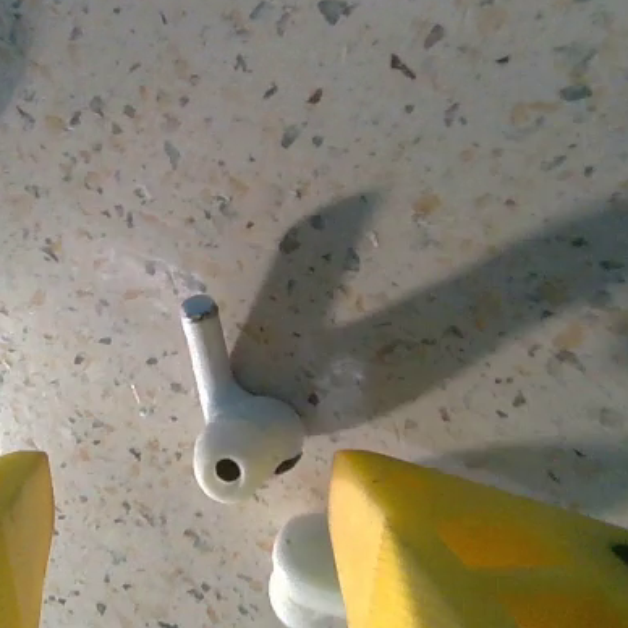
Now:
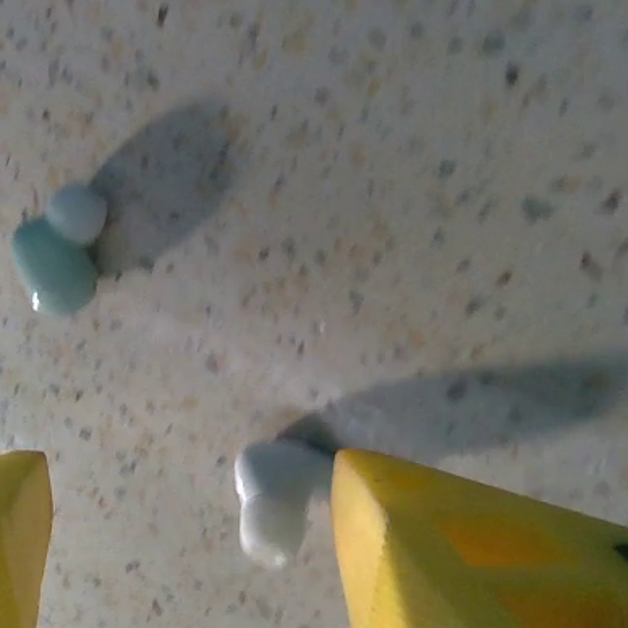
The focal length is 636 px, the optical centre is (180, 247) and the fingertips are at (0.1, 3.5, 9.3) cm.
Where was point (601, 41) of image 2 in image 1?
out of view
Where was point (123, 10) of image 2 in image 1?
out of view
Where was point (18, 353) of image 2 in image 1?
out of view
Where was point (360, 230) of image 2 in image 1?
[161, 71]
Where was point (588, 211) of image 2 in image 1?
out of view
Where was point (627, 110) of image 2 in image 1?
out of view
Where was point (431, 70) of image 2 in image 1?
out of view
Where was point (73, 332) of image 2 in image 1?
out of view
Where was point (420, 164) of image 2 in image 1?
out of view
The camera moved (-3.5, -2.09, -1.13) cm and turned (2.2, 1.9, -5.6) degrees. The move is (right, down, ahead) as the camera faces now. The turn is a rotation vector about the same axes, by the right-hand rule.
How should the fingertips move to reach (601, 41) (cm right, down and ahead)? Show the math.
Same point in image 1: out of view, so can't triangulate
Depth by eye: about 9.0 cm
Right of the camera = (x - centre x) * depth / focal length = (601 - 180) * 9.0 / 636 = 6.0 cm
Down from the camera = (y - centre y) * depth / focal length = (41 - 247) * 9.0 / 636 = -2.9 cm
Offset = (right, down, depth) - fingertips = (6.0, -2.9, 9.0) - (0.1, 3.5, 9.3) = (5.9, -6.4, -0.3) cm
Between the fingers? no
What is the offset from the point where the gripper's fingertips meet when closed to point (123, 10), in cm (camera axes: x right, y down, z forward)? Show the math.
Same point in image 1: out of view, so can't triangulate
Depth by eye: about 11.9 cm
Right of the camera = (x - centre x) * depth / focal length = (123 - 180) * 11.9 / 636 = -1.1 cm
Down from the camera = (y - centre y) * depth / focal length = (10 - 247) * 11.9 / 636 = -4.4 cm
Offset = (right, down, depth) - fingertips = (-1.1, -4.4, 11.9) - (0.1, 3.5, 9.3) = (-1.2, -7.9, 2.6) cm
Between the fingers? no
